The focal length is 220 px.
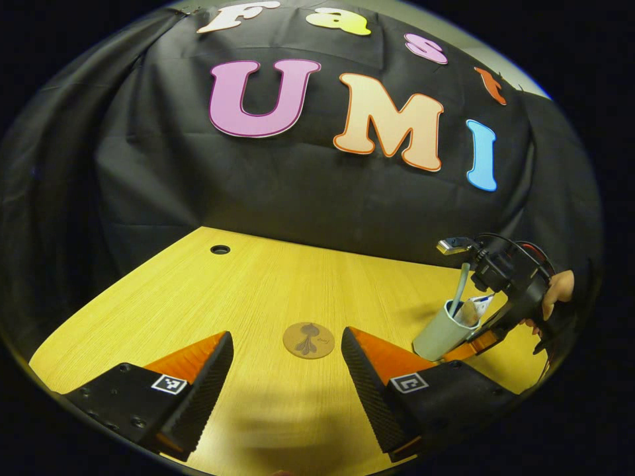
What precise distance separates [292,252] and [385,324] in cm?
33.8

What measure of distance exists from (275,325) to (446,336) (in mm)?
281

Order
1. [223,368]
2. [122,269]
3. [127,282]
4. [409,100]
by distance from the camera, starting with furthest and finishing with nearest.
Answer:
[122,269] → [409,100] → [127,282] → [223,368]

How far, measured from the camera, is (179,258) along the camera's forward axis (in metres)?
0.427

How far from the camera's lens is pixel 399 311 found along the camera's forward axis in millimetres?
412

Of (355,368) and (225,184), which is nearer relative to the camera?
(355,368)

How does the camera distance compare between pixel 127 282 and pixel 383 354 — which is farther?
pixel 127 282

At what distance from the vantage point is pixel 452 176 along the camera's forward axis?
1.847 ft

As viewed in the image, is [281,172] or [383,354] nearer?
[383,354]

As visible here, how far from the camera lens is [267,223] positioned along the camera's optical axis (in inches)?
24.65

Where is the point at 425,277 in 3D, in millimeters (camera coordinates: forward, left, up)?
(596, -344, -138)

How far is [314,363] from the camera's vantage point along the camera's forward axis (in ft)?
0.817

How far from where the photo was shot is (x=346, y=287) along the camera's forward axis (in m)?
0.466

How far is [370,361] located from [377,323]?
0.296 m

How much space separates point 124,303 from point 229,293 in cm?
20.7

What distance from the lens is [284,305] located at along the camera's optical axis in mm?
366

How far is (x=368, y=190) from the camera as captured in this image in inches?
23.11

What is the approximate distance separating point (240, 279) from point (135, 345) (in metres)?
0.264

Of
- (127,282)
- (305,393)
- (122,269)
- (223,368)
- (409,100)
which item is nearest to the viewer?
(223,368)

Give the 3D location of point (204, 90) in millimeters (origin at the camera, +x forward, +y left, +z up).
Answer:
(397, 300, 490)

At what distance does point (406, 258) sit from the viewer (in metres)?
0.695

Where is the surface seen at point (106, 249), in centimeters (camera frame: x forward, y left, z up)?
(48.3, 76.0, -4.3)

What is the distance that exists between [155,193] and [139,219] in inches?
4.72
